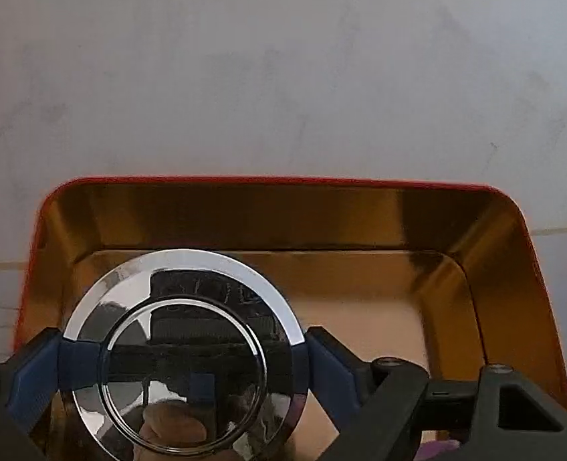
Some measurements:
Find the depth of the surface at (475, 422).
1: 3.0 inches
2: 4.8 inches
1
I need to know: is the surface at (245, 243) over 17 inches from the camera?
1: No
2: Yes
1
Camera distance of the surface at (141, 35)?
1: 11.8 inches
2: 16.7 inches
1
